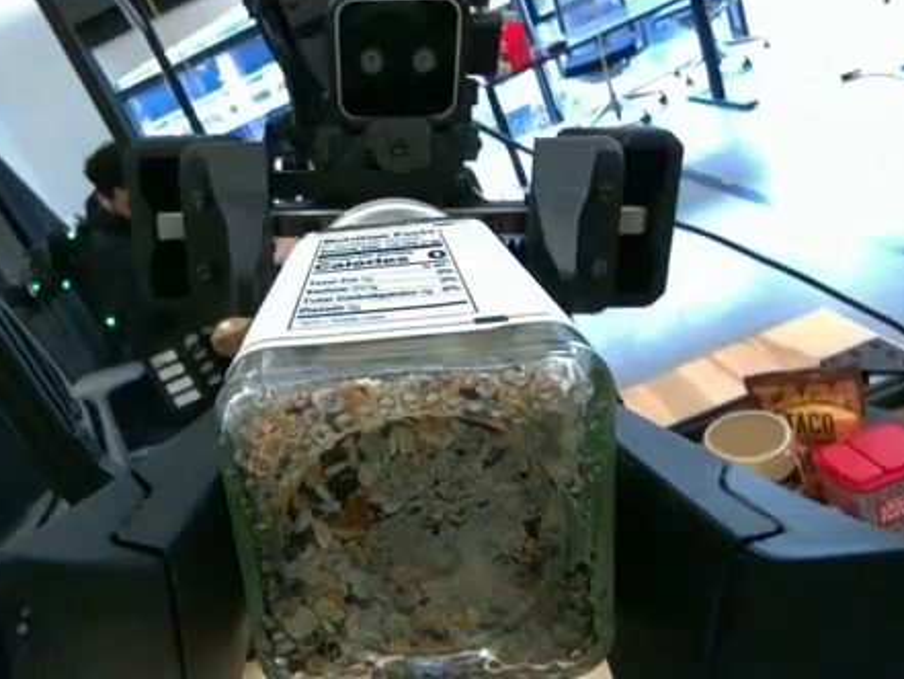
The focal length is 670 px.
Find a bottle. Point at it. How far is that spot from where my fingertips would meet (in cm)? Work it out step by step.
Where the fingertips would meet: at (423, 419), depth ≈ 10.9 cm
Bottle: at (417, 398), depth ≈ 6.8 cm
Forward = object depth - fingertip depth = 6.8 - 10.9 = -4.1 cm
Right of the fingertips ≈ -0.5 cm
Down from the fingertips ≈ -0.9 cm
Straight-line distance = √(forward² + right² + down²) = √((-4.1)² + (-0.5)² + (-0.9)²) = 4.2 cm
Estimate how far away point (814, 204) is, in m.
2.73
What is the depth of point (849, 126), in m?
3.27
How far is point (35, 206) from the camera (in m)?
3.15
